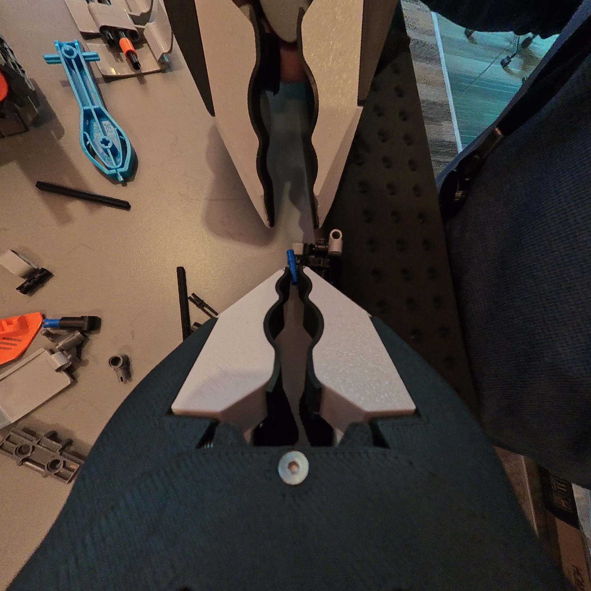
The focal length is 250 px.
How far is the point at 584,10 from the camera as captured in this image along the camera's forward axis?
13.0 cm

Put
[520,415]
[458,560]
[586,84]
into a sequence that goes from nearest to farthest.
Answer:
[458,560]
[586,84]
[520,415]

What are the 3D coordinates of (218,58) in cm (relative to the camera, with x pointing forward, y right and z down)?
(11.2, -3.5, -10.7)

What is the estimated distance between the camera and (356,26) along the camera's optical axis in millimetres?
100

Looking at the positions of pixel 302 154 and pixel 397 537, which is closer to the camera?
pixel 397 537

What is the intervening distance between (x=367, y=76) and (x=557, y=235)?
0.126m

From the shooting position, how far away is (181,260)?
0.526 feet

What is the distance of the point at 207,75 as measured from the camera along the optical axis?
0.116 meters

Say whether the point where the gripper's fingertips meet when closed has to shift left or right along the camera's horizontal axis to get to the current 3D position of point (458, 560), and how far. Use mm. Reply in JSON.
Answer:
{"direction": "right", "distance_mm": 25}

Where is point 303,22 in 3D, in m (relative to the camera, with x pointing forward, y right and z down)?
(0.102, 0.003, -0.112)

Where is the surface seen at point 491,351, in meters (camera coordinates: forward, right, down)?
(0.165, 0.130, 0.037)

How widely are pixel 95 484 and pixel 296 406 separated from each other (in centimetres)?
12.7

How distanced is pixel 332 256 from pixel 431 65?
2496mm

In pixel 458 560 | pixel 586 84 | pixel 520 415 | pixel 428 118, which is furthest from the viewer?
pixel 428 118

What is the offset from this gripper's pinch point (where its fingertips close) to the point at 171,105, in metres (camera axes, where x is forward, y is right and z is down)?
(0.021, -0.086, -0.117)

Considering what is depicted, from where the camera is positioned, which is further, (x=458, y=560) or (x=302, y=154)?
(x=302, y=154)

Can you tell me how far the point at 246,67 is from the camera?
112mm

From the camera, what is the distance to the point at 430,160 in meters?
0.199

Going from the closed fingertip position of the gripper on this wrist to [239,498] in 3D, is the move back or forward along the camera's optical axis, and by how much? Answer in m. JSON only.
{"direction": "back", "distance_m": 0.107}

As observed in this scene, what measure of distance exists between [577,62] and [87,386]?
30.8 centimetres

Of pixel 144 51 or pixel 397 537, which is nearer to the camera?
pixel 397 537

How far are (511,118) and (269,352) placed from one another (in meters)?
0.199

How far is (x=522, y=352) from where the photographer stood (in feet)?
0.481

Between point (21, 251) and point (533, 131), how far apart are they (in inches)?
11.73

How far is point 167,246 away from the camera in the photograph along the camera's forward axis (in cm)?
15.9

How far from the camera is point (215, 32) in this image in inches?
4.23

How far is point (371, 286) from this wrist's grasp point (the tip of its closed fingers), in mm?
54
